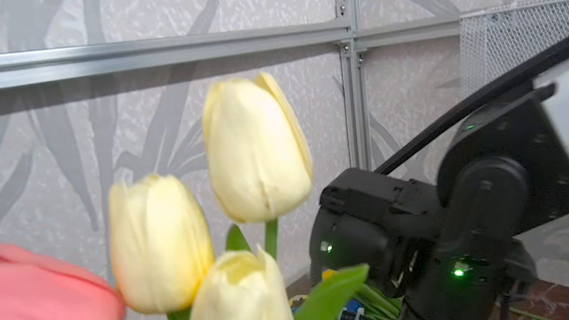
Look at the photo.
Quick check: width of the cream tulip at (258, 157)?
3.2 centimeters
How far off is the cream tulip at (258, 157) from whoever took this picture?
12.1 centimeters
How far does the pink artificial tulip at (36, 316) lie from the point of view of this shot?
11.0 centimeters
